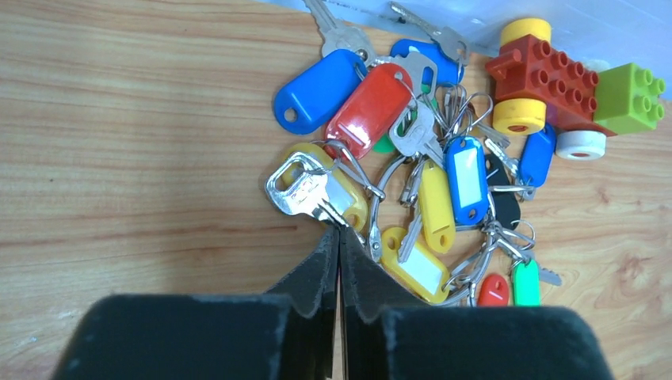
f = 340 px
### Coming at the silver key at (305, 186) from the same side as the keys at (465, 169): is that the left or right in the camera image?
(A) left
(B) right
(B) right

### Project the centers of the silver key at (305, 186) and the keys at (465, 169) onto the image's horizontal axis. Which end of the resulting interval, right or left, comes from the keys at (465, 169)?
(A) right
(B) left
(A) right

